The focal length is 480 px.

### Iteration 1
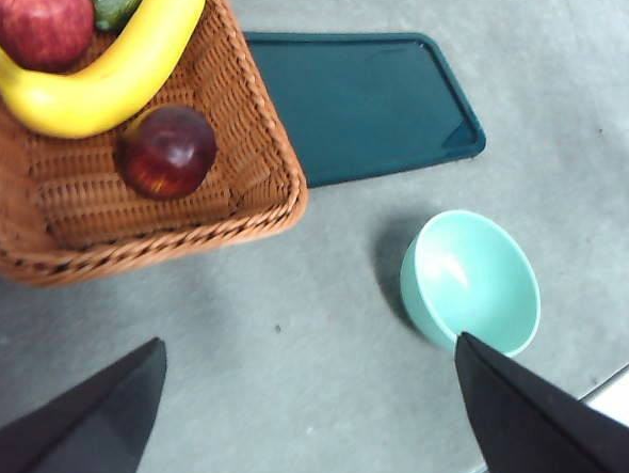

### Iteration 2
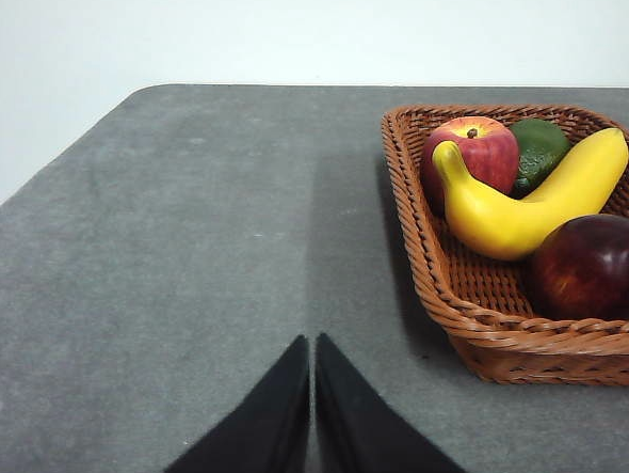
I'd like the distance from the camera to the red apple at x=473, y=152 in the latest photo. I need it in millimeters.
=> approximately 331 mm
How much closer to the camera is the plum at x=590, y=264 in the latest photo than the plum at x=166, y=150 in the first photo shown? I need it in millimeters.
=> 49 mm
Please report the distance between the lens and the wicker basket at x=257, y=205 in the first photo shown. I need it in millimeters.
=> approximately 350 mm
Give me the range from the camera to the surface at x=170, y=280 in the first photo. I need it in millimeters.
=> approximately 338 mm
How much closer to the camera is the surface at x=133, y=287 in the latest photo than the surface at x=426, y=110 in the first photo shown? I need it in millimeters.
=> 200 mm
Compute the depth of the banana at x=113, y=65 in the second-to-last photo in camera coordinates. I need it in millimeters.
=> approximately 327 mm
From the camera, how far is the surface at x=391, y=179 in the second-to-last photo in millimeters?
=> approximately 464 mm
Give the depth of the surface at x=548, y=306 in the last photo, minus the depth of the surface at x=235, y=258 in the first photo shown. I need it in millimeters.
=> -89 mm
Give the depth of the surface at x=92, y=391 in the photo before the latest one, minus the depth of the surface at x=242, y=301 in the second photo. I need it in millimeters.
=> -218 mm
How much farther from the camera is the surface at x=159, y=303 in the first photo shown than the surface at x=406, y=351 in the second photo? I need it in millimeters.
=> 53 mm
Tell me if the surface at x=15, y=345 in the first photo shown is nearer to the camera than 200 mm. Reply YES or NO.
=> NO
